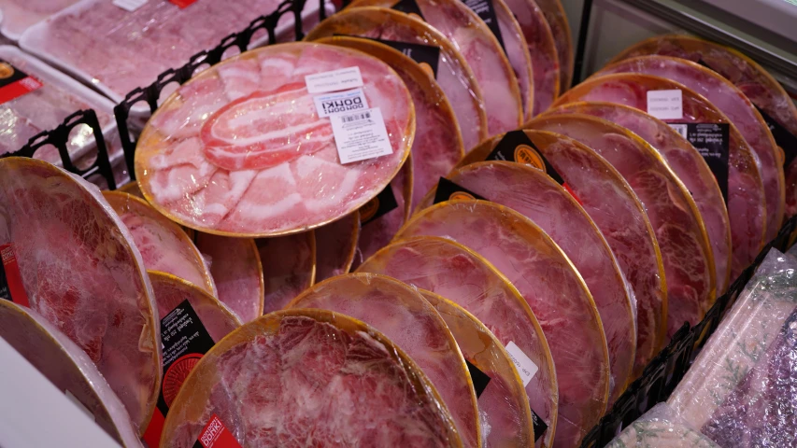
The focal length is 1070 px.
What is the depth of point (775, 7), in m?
1.001
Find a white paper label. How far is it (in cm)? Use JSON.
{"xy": [361, 135], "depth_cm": 96.6}
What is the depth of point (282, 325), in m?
0.791
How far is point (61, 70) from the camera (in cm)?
122.2
